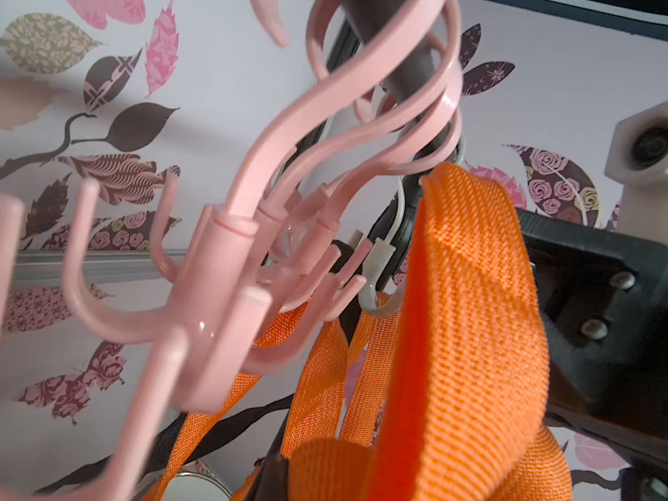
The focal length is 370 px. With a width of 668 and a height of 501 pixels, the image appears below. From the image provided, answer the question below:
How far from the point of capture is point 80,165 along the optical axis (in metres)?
0.385

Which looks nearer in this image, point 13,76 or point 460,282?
point 460,282

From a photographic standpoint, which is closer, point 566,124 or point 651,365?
point 651,365

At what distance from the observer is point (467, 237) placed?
95mm

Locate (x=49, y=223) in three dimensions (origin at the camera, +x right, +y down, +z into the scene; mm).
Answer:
(-323, -28, 384)

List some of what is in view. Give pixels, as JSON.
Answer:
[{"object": "pink hooks", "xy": [217, 306]}]

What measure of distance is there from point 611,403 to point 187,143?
500 millimetres

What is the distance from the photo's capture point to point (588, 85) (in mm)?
569

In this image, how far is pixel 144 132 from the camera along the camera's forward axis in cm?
43.3

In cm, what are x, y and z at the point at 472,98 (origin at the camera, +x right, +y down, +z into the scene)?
(20.9, -21.8, 62.0)

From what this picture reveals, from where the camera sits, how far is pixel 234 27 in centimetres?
47.3

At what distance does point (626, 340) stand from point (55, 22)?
44.0 cm

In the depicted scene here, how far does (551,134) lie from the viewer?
58.1cm

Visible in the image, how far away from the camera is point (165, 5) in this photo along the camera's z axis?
0.384 metres

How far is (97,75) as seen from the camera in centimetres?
35.5

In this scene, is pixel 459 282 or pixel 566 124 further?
pixel 566 124

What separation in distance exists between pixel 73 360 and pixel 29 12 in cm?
43.0

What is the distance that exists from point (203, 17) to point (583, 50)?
0.513 metres
